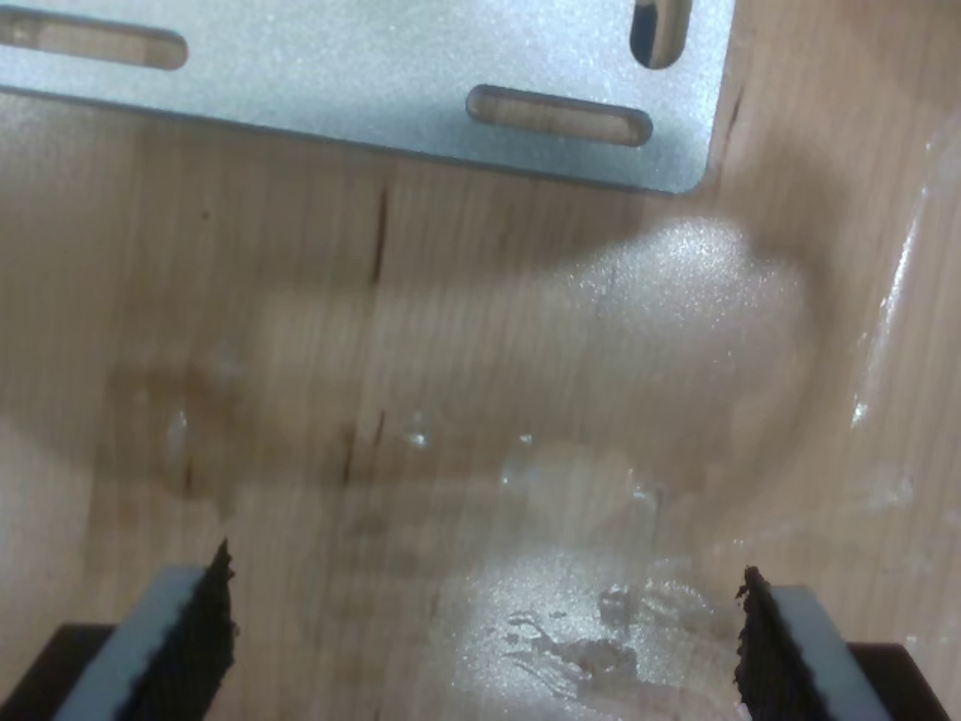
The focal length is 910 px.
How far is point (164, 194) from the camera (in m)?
0.156
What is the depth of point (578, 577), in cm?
17.4
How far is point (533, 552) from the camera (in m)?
0.173
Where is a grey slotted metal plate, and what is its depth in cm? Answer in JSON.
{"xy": [377, 77], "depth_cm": 15.3}
